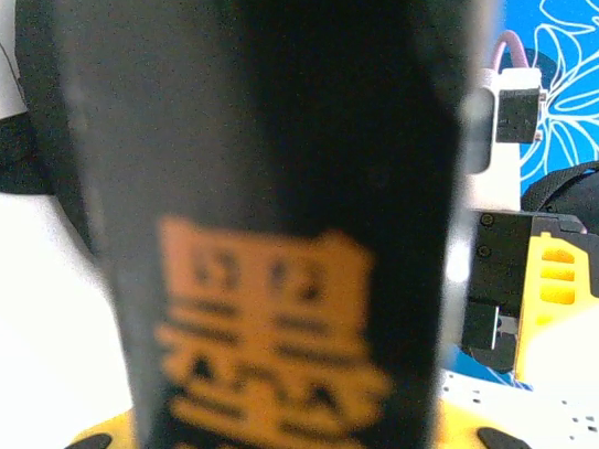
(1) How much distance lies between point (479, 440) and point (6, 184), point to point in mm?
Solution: 273 millimetres
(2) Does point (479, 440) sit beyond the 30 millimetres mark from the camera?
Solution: yep
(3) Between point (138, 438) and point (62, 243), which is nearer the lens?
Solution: point (138, 438)
